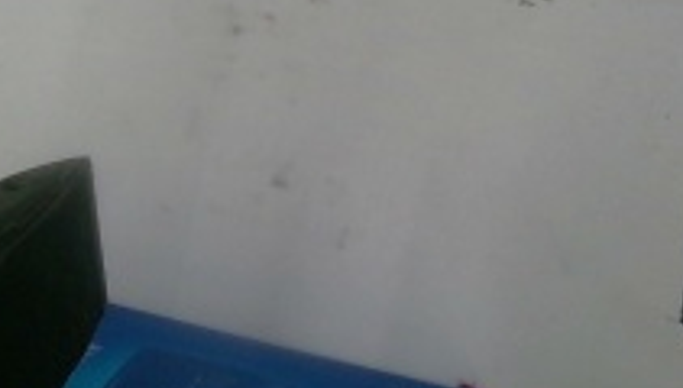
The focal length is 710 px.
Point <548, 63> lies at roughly 33.1 cm from the camera.
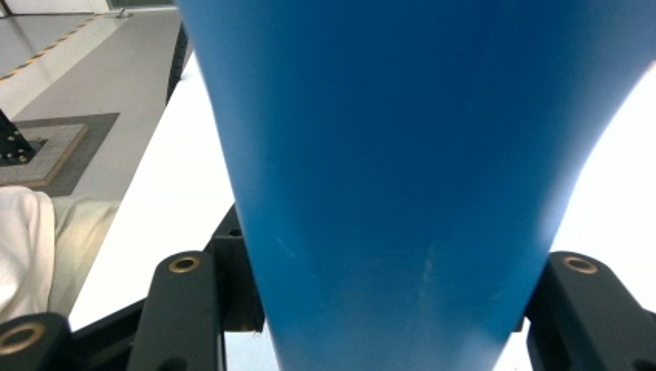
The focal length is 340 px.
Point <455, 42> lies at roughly 3.4 cm from the camera.
